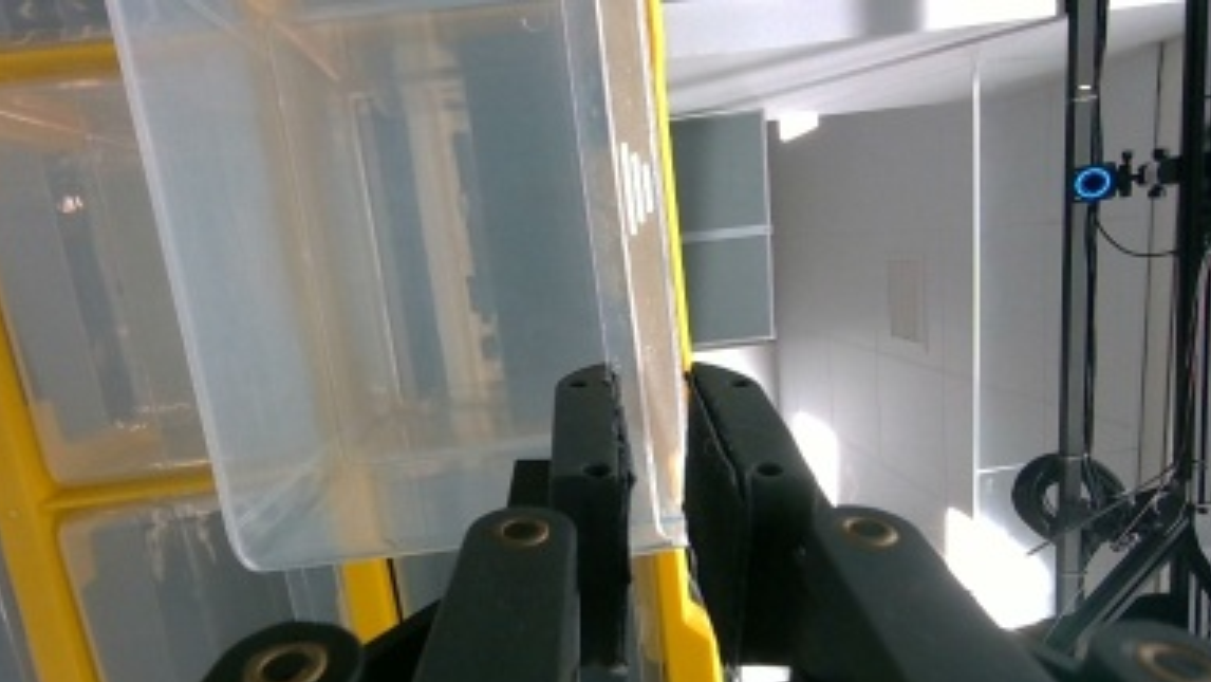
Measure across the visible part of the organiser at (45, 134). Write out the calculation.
True size: about 11.0 cm
Opposite edges: (30, 85), (122, 474)
Size in the image = sqrt((122 - 30)^2 + (474 - 85)^2) = 400 px
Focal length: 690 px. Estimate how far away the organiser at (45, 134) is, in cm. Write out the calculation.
Depth = focal length * true size / size in the image = 690 * 11.0 / 400 = 19.0 cm
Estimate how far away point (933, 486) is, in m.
2.415
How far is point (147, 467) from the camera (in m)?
0.205
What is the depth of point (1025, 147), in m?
1.845
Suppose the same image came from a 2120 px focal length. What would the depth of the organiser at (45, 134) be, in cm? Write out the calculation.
Depth = focal length * true size / size in the image = 2120 * 11.0 / 400 = 58.3 cm
